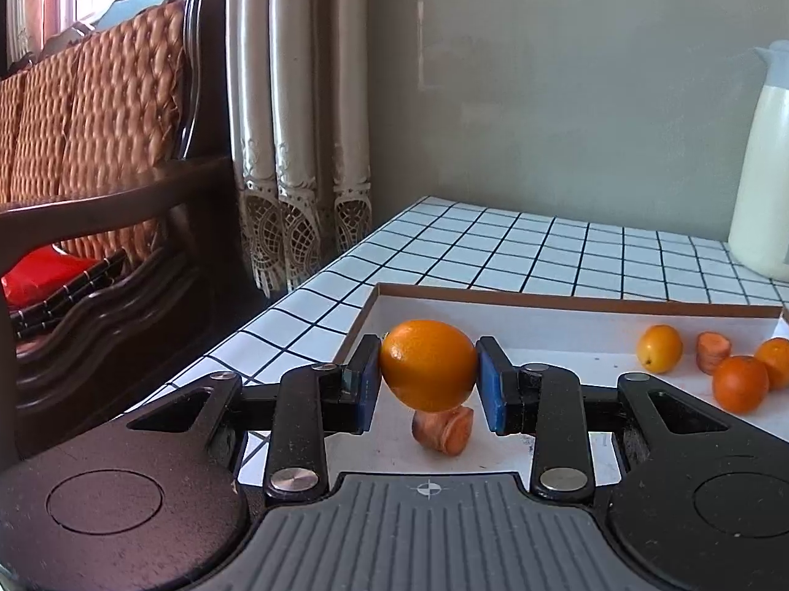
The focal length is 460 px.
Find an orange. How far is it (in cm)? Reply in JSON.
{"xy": [428, 363], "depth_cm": 13.2}
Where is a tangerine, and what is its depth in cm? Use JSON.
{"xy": [742, 382], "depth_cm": 23.7}
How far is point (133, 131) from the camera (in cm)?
67.0
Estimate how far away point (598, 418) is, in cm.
9.1
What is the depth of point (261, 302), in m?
0.717
